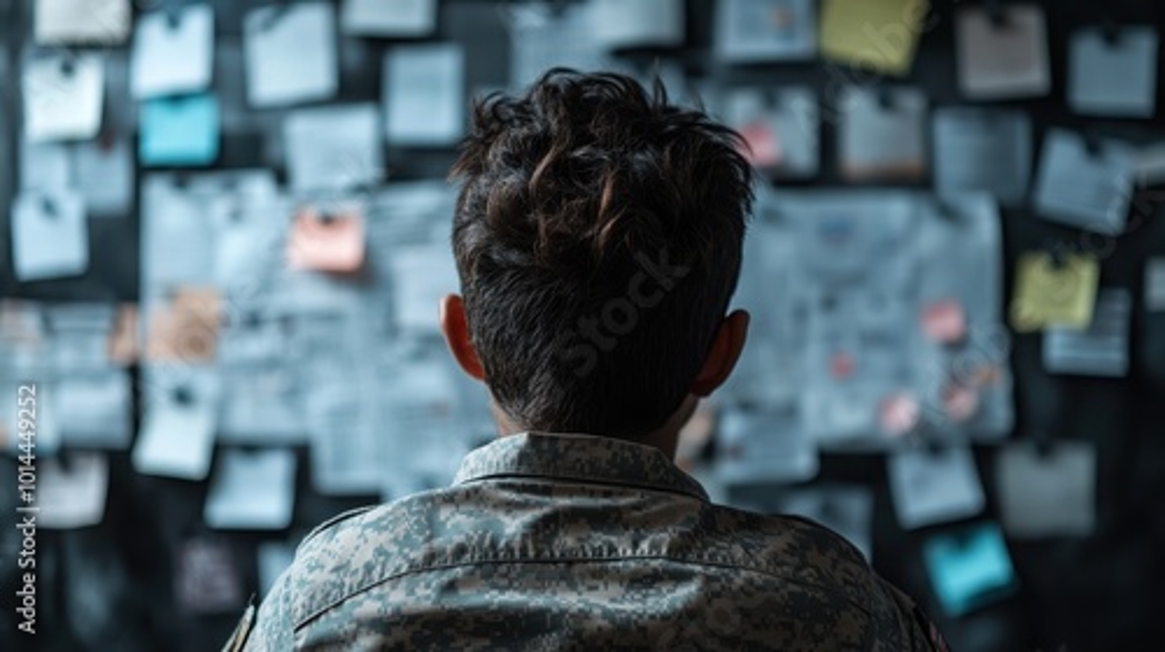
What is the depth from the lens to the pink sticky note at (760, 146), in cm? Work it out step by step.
Opposite edges: (753, 120), (770, 167)
True span across the view ≈ 7.0 cm
Span in pixels = √((770 − 753)² + (167 − 120)²) = 50 px
Focal length ≈ 1310 px
Distance = focal length × true span ÷ span in pixels = 1310 × 7.0 ÷ 50 = 183.4 cm
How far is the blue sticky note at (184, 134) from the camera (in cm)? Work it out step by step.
Opposite edges: (139, 129), (219, 129)
True span across the view ≈ 11.5 cm
Span in pixels = 219 − 139 = 80 px
Distance = focal length × true span ÷ span in pixels = 1310 × 11.5 ÷ 80 = 188.3 cm
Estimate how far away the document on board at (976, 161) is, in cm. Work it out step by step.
Opposite edges: (933, 155), (1031, 155)
True span across the view ≈ 13.8 cm
Span in pixels = 1031 − 933 = 98 px
Distance = focal length × true span ÷ span in pixels = 1310 × 13.8 ÷ 98 = 184.5 cm
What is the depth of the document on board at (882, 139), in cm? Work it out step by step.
Opposite edges: (882, 86), (882, 180)
True span across the view ≈ 13.3 cm
Span in pixels = 180 − 86 = 94 px
Distance = focal length × true span ÷ span in pixels = 1310 × 13.3 ÷ 94 = 185.4 cm
